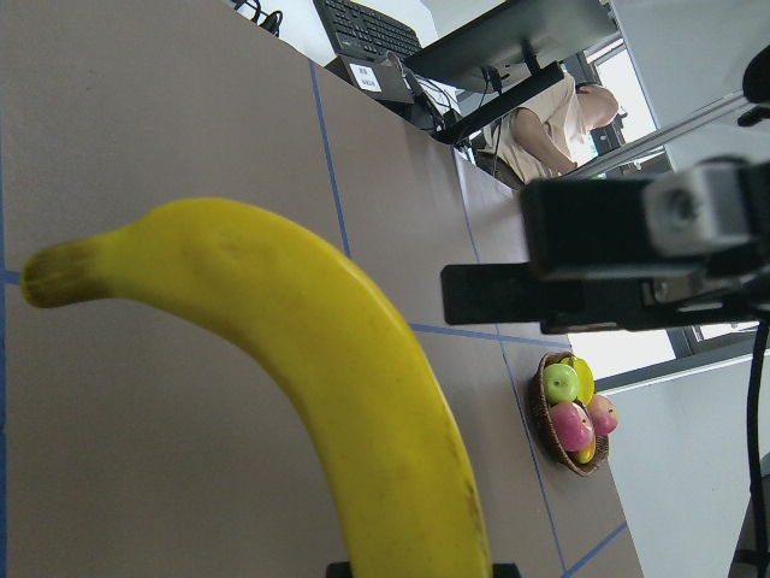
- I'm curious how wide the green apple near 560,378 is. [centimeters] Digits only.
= 6.5
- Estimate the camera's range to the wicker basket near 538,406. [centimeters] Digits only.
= 98.2
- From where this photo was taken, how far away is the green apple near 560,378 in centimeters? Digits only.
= 101.8
